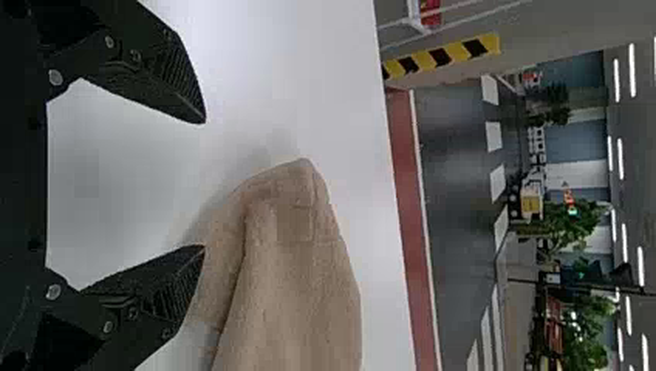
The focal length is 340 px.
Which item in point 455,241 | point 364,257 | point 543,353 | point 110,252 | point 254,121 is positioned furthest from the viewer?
point 543,353

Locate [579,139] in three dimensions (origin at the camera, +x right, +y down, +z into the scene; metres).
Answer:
(9.461, -1.669, 12.494)

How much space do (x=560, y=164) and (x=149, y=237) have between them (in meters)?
15.641

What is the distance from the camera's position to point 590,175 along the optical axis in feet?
41.096

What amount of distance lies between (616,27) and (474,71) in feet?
2.539

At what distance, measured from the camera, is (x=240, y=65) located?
1.044ft

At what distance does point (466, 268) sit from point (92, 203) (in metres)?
4.594

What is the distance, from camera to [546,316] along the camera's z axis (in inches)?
435.63

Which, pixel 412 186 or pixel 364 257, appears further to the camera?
pixel 412 186

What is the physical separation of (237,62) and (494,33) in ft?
5.935

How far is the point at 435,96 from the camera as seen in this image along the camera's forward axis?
140.46 inches

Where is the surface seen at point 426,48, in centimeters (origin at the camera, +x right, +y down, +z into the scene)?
(55.9, -77.3, 190.2)

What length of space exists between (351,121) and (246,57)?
173 mm

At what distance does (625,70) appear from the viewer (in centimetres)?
854.8

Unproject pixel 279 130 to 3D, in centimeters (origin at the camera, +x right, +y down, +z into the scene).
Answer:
(-5.2, -5.7, 35.7)

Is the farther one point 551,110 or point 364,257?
point 551,110

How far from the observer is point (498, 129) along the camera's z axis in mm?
7357

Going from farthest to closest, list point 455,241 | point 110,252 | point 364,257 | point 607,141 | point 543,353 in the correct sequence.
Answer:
point 607,141 > point 543,353 > point 455,241 > point 364,257 > point 110,252

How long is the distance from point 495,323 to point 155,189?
6652 mm

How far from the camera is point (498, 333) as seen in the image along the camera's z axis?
19.229ft

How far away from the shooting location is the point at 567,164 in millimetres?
12823

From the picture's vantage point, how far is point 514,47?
174.9 centimetres
